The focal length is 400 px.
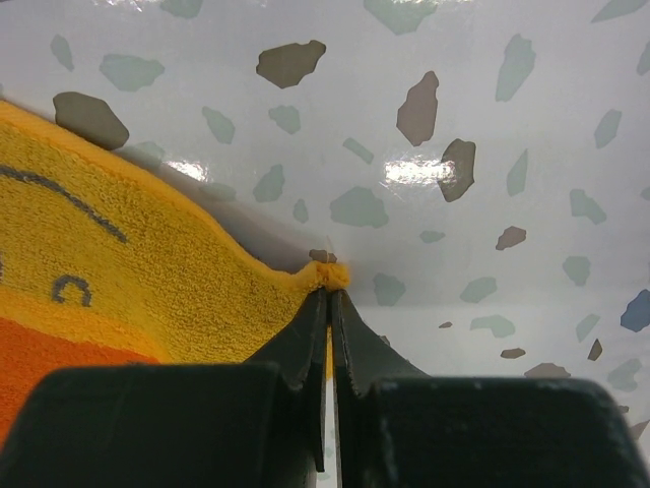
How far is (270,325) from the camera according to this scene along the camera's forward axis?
0.499ft

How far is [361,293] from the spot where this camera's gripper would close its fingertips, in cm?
1.2

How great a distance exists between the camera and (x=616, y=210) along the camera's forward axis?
137mm

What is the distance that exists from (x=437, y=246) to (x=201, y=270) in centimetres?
8.4

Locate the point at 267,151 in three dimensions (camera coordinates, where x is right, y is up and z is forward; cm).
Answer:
(-2.0, 3.0, 12.3)

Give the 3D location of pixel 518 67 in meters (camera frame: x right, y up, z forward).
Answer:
(0.053, 0.052, 0.113)

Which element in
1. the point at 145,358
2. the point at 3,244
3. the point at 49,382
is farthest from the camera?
the point at 145,358

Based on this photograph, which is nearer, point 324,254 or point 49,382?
point 49,382

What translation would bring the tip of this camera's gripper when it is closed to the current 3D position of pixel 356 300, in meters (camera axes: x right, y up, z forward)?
(0.011, -0.001, 0.004)

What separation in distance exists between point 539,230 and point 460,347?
0.058 metres

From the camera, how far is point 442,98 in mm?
117

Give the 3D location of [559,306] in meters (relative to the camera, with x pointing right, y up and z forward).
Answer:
(0.090, -0.022, 0.158)

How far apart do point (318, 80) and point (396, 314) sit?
0.297 ft

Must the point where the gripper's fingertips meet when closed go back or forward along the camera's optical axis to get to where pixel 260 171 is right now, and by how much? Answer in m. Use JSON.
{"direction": "back", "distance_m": 0.023}

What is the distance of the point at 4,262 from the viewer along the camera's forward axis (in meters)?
0.138

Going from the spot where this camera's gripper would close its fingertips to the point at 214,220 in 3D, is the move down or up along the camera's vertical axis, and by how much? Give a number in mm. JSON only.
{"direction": "up", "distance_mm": 28}

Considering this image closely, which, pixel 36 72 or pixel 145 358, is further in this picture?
pixel 145 358

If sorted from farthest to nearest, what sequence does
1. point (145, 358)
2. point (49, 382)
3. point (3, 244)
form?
point (145, 358) → point (3, 244) → point (49, 382)

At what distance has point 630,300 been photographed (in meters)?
0.157

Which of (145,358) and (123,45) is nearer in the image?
(123,45)

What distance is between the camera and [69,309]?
0.490 feet

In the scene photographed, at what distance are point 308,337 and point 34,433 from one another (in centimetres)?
6.8

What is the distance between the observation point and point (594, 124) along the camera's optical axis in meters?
0.122

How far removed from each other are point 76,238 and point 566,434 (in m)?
0.148

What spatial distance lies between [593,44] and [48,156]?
0.529 feet

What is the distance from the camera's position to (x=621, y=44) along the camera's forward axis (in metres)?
0.111

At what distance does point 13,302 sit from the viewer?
5.76 inches
